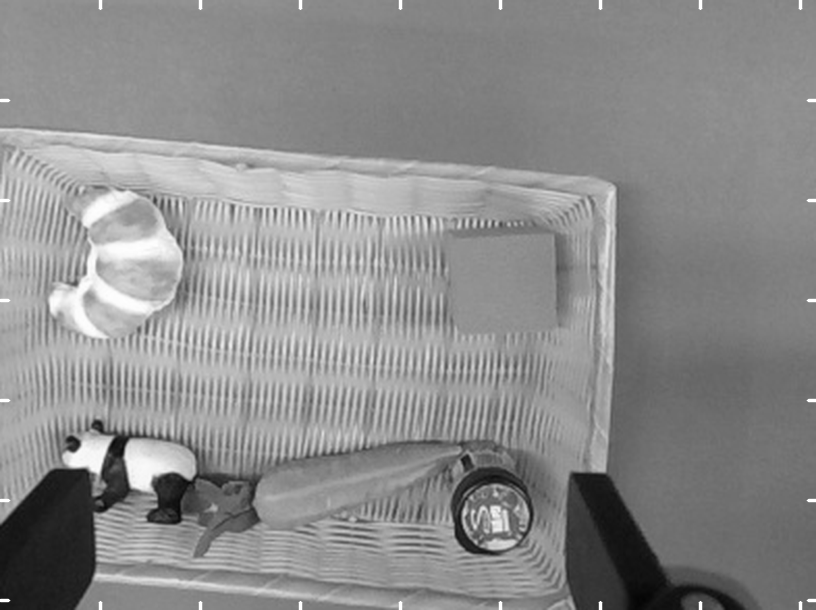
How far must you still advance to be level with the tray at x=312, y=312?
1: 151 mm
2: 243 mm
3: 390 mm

3

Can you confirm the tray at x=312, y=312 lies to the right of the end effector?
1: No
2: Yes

1

